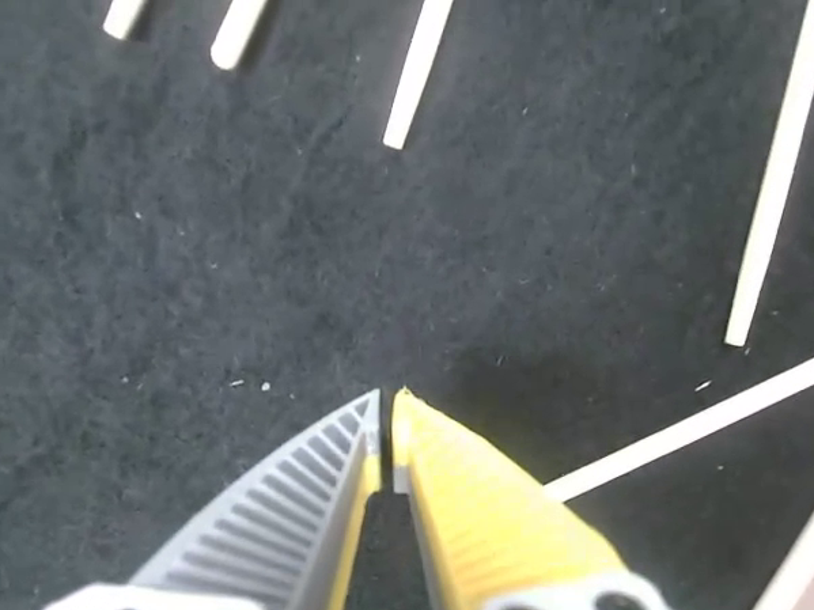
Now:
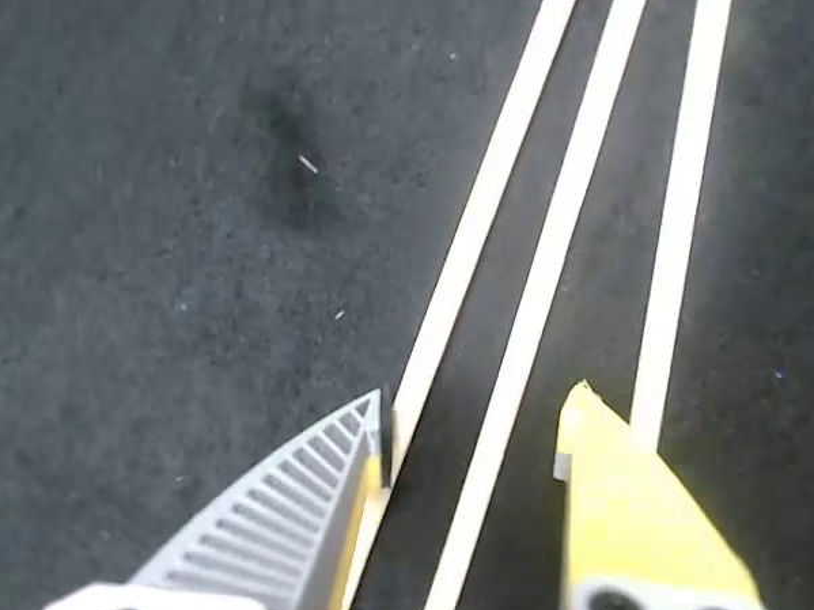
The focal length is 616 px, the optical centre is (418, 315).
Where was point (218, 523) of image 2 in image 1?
on the gripper
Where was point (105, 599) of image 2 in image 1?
on the gripper
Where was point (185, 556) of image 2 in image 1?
on the gripper
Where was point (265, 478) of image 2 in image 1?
on the gripper
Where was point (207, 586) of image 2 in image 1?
on the gripper
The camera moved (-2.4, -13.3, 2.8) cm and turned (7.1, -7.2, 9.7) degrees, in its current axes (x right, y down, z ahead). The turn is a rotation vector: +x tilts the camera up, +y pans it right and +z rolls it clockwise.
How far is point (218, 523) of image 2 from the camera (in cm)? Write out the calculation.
In image 1: it moves with the camera, so can't triangulate
Estimated depth ≈ 9.2 cm
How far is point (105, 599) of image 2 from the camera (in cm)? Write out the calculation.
In image 1: it moves with the camera, so can't triangulate
Estimated depth ≈ 7.3 cm
